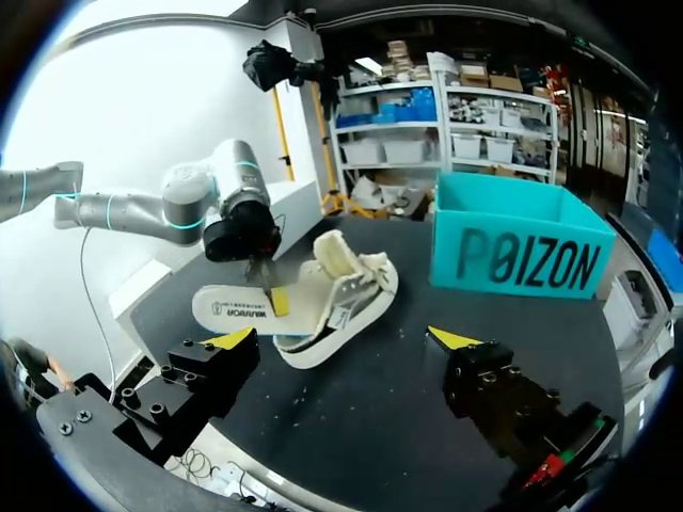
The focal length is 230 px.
Is pixel <399, 413> more than 6 in from where the picture was taken?
Answer:
yes
For this image, is pixel <251, 74> less than 90 in away from the camera?
Answer:
yes
Which is nearer to us in this shot, pixel <514, 156> or pixel <530, 240>?
Answer:
pixel <530, 240>
